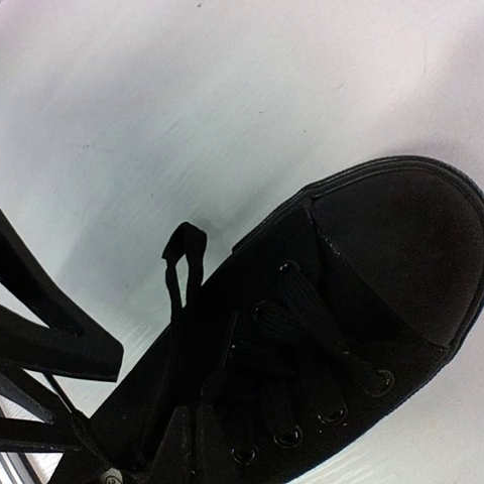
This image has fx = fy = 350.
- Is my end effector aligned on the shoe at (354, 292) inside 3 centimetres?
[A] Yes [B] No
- [B] No
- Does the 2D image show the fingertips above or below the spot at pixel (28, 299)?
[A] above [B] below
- [B] below
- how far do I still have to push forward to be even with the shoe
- 2.0 centimetres.
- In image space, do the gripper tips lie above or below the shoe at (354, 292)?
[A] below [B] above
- [A] below
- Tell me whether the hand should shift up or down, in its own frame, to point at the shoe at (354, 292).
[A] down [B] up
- [B] up
